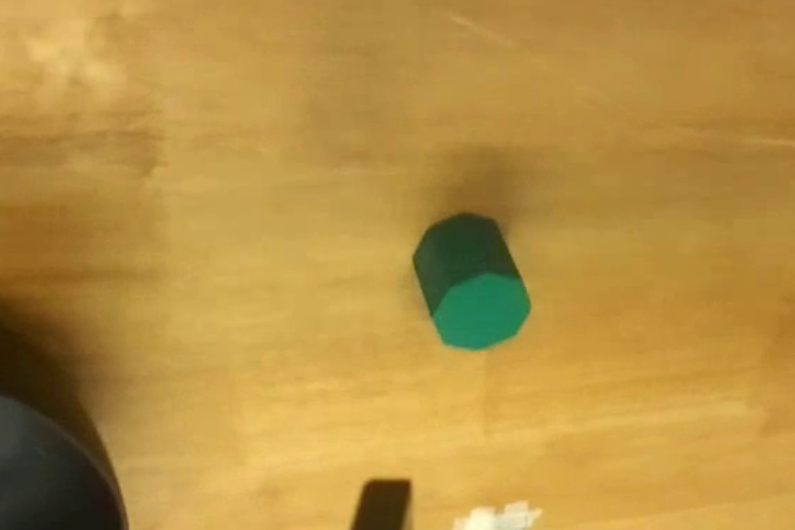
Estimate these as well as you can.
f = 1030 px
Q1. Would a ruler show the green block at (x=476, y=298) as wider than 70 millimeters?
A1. Nope

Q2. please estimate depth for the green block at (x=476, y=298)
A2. 382 millimeters

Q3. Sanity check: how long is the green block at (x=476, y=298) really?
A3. 51 millimeters

